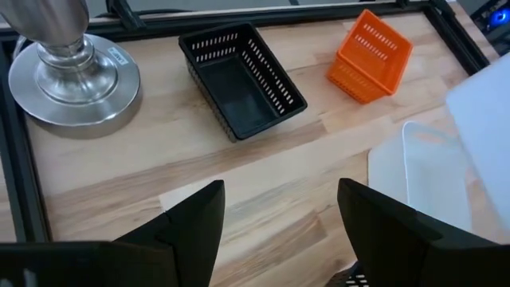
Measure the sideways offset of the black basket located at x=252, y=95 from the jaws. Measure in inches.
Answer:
0.8in left
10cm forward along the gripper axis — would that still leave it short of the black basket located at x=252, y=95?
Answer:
Yes
